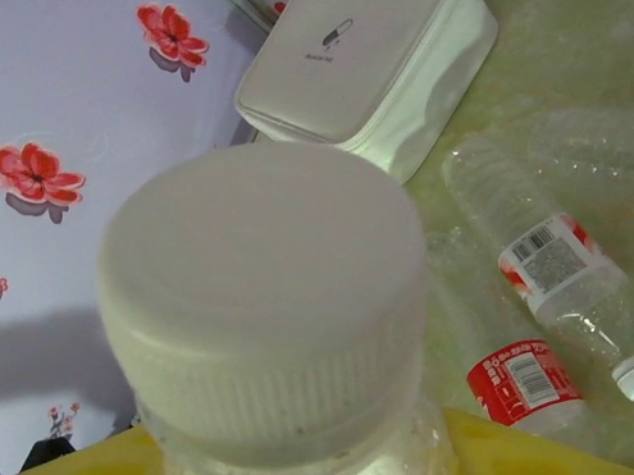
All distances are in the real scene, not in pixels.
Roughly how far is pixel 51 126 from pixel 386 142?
430 mm

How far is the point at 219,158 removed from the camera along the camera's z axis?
0.254 feet

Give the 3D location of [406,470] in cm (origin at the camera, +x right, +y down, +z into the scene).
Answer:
(1.3, 3.3, 7.0)

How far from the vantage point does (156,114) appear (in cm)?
71.7

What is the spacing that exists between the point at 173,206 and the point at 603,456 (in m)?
0.37

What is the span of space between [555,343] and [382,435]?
0.36 meters

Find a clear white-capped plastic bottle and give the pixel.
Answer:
(267, 304)

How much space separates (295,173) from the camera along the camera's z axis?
74 millimetres

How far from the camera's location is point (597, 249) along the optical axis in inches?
13.11

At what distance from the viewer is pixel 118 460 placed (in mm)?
72

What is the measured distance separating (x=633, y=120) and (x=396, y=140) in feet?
0.65

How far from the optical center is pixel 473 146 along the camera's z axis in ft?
1.42

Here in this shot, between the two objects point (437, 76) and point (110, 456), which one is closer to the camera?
point (110, 456)

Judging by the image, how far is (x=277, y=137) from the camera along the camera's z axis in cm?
55.8

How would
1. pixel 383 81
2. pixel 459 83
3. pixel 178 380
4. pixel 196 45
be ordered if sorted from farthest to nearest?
pixel 196 45, pixel 459 83, pixel 383 81, pixel 178 380

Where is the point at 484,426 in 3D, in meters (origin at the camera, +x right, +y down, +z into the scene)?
(0.027, 0.031, 0.081)

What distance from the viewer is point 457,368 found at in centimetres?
41.4
